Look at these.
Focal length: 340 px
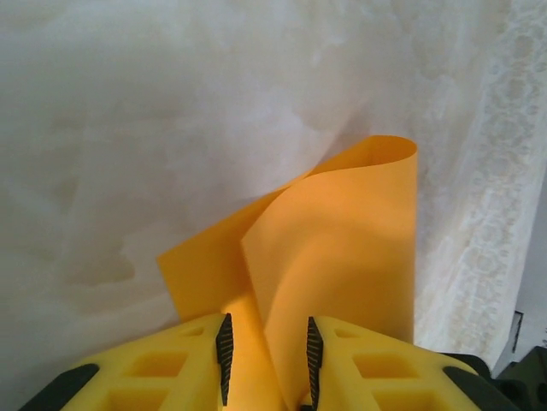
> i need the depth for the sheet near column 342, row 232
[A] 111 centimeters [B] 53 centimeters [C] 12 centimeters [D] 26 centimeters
C
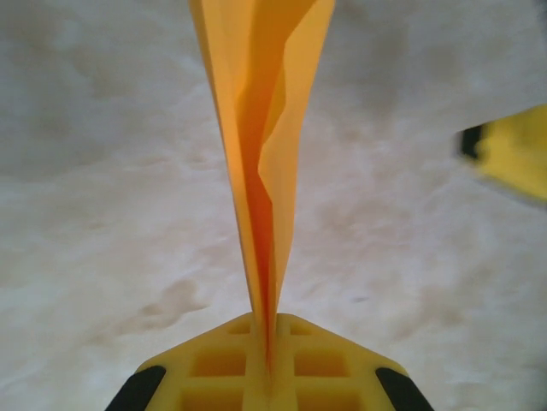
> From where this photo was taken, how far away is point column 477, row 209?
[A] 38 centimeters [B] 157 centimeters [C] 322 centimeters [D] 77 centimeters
A
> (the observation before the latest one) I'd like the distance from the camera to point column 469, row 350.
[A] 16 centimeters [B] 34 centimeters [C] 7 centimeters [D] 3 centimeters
B
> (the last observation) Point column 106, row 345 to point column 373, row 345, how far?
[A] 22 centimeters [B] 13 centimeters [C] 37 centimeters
A
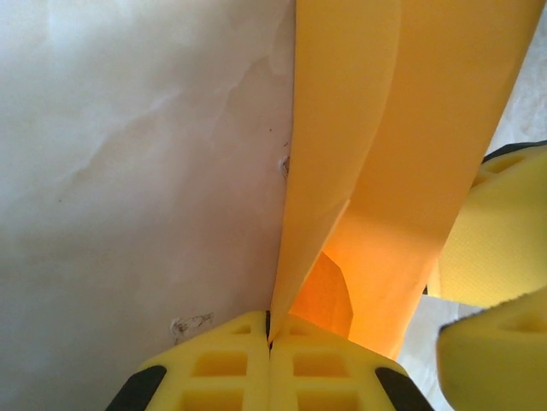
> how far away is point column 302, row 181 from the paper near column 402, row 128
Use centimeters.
3 centimeters
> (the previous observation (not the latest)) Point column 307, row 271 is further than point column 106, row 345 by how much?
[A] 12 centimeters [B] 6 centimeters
B
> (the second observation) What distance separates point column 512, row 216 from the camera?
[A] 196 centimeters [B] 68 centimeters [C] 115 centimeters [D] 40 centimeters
D
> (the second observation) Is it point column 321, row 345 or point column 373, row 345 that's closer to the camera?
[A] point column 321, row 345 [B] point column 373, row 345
A
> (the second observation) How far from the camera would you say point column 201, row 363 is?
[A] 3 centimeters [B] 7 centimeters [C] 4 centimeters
B
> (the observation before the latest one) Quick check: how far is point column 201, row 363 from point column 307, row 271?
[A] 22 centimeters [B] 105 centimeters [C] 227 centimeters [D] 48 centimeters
A
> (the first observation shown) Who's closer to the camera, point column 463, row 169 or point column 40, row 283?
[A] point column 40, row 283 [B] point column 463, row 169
A
